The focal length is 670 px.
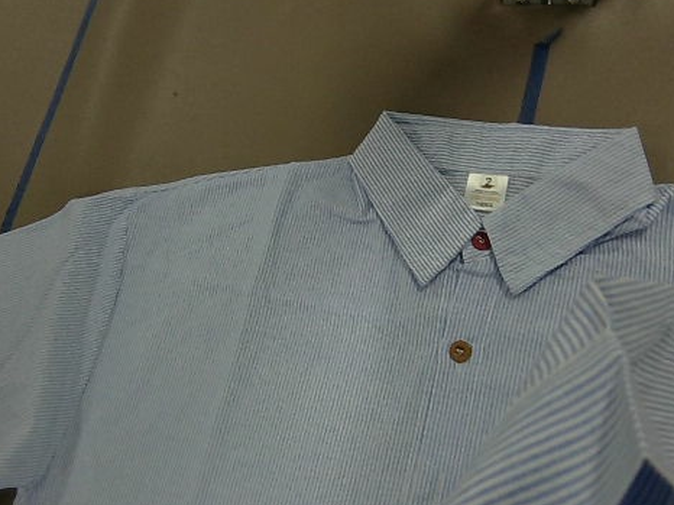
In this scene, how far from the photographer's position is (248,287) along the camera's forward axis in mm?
463

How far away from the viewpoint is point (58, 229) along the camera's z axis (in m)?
0.53

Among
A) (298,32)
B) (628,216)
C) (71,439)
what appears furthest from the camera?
(298,32)

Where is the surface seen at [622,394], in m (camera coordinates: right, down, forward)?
(0.076, 0.038, 0.176)

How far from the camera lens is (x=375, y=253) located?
441 millimetres

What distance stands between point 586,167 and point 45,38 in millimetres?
489

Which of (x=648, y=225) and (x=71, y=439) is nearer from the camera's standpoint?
(x=648, y=225)

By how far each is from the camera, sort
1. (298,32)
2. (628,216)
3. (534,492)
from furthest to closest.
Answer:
(298,32)
(628,216)
(534,492)

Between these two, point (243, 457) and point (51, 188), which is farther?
point (51, 188)

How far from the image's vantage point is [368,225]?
44.8 cm

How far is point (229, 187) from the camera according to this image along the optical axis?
49.5cm

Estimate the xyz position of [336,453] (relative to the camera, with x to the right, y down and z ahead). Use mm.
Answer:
(0, 122, 405)

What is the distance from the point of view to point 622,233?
15.53 inches

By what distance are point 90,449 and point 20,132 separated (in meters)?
0.29

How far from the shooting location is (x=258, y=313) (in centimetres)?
45.4

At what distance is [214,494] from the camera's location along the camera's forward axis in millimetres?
423

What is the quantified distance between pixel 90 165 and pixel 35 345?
0.15m

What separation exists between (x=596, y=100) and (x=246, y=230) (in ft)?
0.82

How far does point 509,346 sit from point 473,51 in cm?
20.9

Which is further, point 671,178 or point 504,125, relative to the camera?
point 504,125

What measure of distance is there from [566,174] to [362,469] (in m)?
0.22

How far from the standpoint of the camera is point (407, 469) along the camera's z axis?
38.9 centimetres

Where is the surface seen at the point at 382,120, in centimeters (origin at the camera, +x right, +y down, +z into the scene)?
(3.2, -9.1, 46.3)
